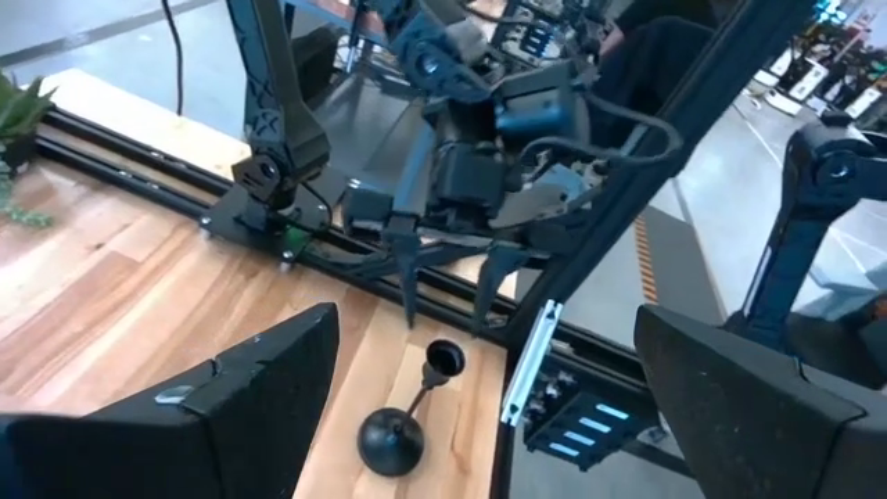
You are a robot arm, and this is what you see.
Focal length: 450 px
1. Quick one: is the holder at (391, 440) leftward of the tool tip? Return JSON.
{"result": true}
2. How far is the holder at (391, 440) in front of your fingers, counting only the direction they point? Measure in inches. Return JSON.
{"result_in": 10.0}
